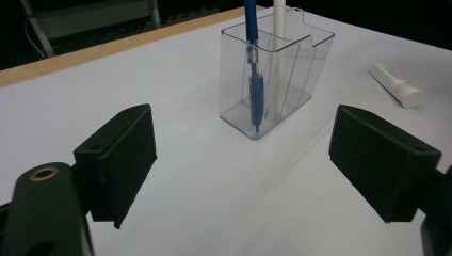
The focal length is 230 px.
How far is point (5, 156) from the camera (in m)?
0.227
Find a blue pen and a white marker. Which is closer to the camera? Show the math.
Blue pen: pixel (254, 80), depth ≈ 21.1 cm
White marker: pixel (399, 84), depth ≈ 31.1 cm
Compare the depths: 21.1 < 31.1
Answer: blue pen
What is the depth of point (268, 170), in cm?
22.6
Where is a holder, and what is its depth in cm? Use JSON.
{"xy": [277, 80], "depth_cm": 21.4}
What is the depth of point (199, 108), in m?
0.294
